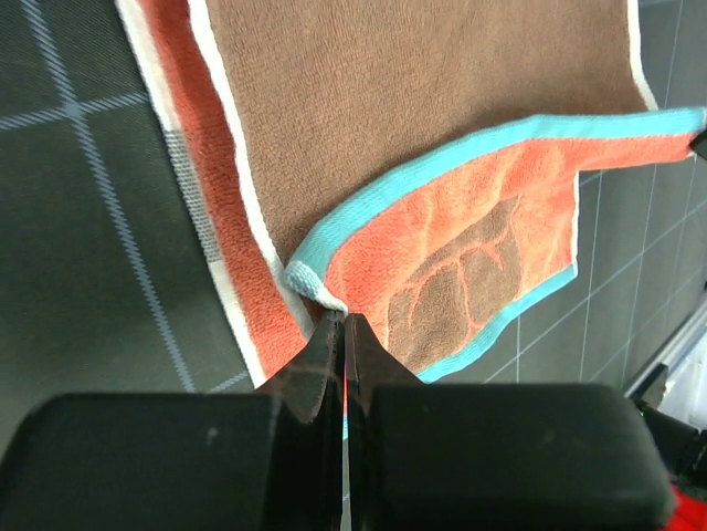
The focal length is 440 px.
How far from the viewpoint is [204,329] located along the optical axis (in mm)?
160

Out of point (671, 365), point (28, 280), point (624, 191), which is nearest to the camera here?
point (28, 280)

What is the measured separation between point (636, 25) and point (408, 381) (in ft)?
0.99

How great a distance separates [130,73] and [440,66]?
0.13 metres

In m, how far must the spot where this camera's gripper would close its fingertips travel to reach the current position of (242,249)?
0.05

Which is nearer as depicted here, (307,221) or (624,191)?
(307,221)

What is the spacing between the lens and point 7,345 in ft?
0.41

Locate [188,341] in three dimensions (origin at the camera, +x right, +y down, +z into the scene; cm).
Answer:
(-6.0, 2.7, 15.7)

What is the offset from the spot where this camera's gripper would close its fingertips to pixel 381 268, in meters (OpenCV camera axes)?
(0.015, -0.018, 0.045)

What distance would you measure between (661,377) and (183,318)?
61.5 cm

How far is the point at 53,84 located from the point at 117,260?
2.03 inches

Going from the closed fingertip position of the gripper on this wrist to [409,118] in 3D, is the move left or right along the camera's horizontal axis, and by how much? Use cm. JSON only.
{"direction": "right", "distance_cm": 2.8}

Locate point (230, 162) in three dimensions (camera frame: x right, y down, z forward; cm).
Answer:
(-4.3, -3.6, 14.9)

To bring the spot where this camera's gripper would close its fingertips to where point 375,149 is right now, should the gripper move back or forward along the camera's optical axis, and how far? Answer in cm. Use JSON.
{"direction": "forward", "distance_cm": 3.5}

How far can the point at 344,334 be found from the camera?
122 millimetres

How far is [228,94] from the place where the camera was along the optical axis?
14.2 centimetres

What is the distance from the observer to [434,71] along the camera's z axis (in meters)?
0.19

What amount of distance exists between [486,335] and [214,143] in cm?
20.0

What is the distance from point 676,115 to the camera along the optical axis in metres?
0.22

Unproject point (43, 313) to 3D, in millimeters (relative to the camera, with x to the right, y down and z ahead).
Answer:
(-92, 14, 127)

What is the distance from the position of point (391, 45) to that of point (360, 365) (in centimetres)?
13.9

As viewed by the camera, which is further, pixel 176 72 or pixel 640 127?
pixel 640 127

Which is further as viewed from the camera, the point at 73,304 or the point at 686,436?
the point at 686,436

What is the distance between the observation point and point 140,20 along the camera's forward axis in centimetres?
12.3

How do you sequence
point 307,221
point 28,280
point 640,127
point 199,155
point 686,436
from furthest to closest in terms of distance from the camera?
1. point 686,436
2. point 640,127
3. point 307,221
4. point 199,155
5. point 28,280

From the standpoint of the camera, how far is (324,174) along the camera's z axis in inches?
6.78

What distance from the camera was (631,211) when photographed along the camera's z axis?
378mm
